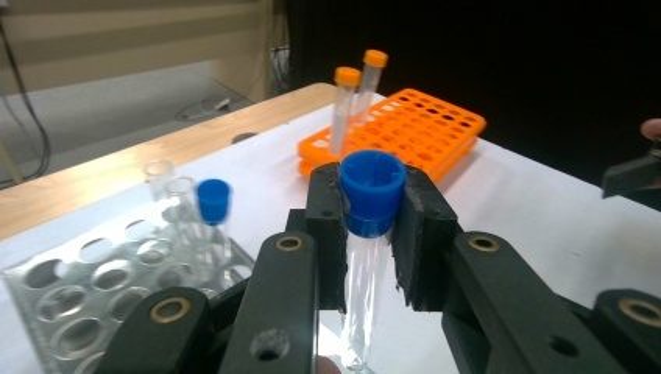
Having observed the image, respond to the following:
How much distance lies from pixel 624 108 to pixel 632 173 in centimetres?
74.1

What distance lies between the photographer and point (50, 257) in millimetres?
182

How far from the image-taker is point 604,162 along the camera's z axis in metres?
0.866

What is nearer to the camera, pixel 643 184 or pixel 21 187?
pixel 643 184

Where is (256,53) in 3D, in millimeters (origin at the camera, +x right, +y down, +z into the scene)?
(-387, -702, 1774)

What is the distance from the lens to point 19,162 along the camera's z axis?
1248mm

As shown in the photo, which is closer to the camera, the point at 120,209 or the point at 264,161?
the point at 120,209

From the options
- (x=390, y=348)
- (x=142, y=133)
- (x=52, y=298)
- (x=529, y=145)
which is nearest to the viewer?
(x=52, y=298)

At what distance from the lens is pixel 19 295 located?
6.51 inches

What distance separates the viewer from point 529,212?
0.380m

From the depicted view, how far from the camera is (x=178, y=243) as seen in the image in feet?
0.653

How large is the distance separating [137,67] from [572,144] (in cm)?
157.1

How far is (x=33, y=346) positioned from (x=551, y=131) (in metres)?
1.104

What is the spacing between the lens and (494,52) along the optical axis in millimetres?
959

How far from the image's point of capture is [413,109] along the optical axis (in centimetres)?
44.7

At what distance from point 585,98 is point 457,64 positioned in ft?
1.184

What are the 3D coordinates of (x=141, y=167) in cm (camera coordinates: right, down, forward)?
(-22.3, -2.3, 39.7)

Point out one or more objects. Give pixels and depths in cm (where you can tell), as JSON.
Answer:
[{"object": "metal rack", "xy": [86, 287], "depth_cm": 17.0}, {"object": "orange rack", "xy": [406, 130], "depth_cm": 39.9}, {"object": "blue cap", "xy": [371, 194]}]
